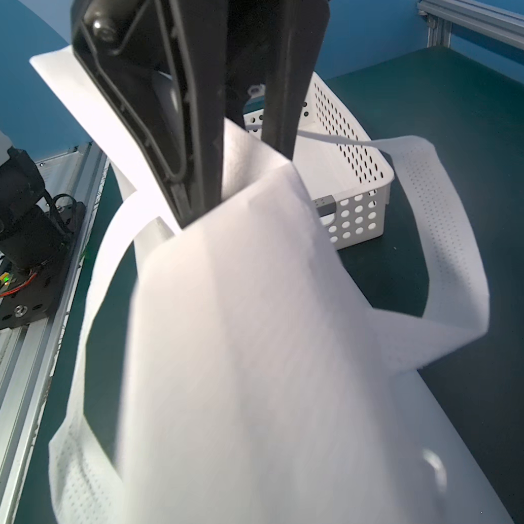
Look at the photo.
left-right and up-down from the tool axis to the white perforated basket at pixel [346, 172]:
right 7.8 centimeters; down 5.9 centimeters
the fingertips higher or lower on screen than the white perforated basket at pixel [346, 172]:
lower
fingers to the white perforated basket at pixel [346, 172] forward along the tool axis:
39.0 centimeters
